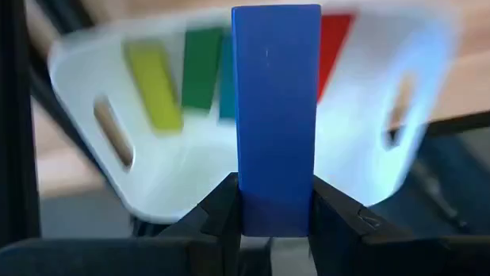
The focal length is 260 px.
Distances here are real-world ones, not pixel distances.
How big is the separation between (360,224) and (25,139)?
0.497 ft

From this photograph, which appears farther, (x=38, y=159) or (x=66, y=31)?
(x=38, y=159)

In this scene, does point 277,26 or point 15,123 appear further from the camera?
point 15,123

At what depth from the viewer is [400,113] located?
23.8 cm

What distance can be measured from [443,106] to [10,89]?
0.32m

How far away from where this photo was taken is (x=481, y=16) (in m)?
0.19

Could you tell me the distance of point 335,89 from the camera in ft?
0.74

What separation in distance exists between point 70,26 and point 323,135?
22.5 cm

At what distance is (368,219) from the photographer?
0.216 feet

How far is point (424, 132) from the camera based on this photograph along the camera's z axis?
0.823ft

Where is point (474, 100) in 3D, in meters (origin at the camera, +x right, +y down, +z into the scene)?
(0.211, -0.035, 0.230)

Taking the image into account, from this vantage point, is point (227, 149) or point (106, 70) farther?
point (227, 149)

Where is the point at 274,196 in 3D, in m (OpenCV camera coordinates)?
(0.010, 0.020, 0.087)

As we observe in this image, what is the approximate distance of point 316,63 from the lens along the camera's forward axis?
0.07m

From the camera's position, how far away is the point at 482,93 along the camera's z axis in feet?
0.74

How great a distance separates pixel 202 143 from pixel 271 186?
0.17m

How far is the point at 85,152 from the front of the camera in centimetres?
24.2
